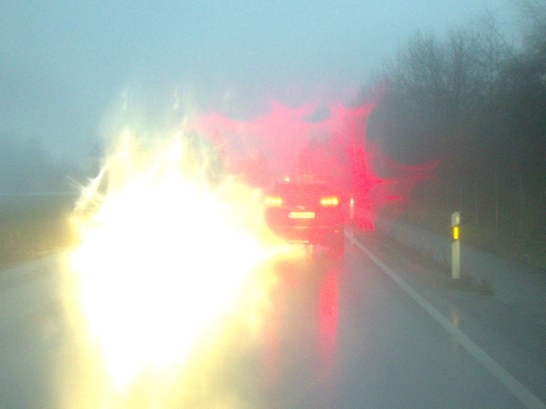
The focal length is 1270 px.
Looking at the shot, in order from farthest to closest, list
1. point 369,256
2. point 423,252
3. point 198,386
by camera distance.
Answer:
point 369,256, point 423,252, point 198,386

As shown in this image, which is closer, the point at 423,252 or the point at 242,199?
the point at 423,252

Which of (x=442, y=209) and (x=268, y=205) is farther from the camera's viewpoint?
(x=268, y=205)

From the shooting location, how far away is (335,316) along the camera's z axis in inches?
963

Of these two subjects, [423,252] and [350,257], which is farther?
[350,257]

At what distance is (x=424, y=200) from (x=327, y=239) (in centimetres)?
469

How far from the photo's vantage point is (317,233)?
24510 millimetres

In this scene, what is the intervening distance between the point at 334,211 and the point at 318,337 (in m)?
2.43

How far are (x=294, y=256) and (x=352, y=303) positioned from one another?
4.75ft

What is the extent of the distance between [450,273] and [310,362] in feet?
16.9

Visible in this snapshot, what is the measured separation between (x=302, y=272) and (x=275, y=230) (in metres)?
0.96

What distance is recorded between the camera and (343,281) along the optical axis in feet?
80.7

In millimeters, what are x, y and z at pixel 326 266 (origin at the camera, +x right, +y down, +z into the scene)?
(1043, 1194, 24699)

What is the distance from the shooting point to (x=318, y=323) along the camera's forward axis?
80.4 ft

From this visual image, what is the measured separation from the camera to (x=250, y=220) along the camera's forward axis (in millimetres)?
24519

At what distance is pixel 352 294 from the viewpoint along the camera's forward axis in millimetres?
24502

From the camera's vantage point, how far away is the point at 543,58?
108ft

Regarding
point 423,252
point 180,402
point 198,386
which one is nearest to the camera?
point 180,402

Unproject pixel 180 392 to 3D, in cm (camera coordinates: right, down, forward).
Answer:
(-67, 134, 915)

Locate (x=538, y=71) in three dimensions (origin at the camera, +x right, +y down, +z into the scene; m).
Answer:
(7.04, -3.50, 33.46)

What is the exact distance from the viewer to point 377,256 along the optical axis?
24409 millimetres

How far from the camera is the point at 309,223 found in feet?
80.2

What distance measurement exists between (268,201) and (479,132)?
2687cm
